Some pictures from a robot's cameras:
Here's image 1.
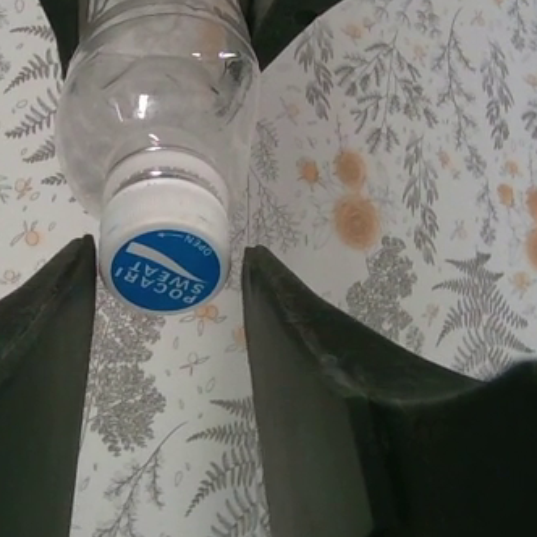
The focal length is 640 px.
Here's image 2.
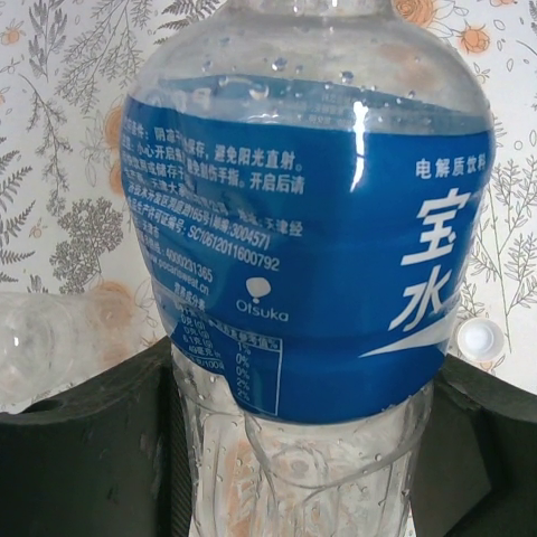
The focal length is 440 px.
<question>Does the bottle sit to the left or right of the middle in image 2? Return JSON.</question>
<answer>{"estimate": "left"}</answer>
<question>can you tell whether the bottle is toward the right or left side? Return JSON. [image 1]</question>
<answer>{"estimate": "left"}</answer>
